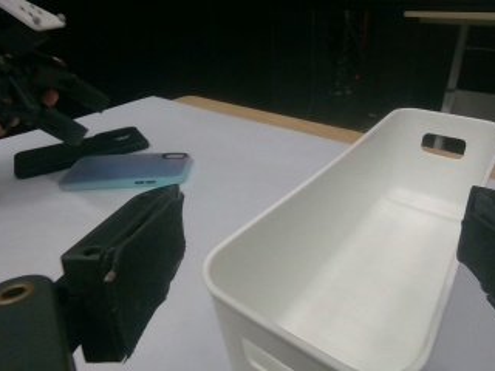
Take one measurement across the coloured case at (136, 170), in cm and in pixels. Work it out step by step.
Actual size ≈ 15.3 cm
Edge pixels: (65, 174), (190, 168)
Size in pixels = √((190 − 65)² + (174 − 168)²) = 125 px
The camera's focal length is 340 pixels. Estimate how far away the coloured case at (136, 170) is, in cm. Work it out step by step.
Distance from the camera = focal length × actual size / size in pixels = 340 × 15.3 / 125 = 41.6 cm
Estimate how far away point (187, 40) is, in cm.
150.6
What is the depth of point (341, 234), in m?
0.283
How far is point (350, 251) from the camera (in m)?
0.290
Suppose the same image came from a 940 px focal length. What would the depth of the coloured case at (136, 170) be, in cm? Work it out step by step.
Distance from the camera = focal length × actual size / size in pixels = 940 × 15.3 / 125 = 115.1 cm
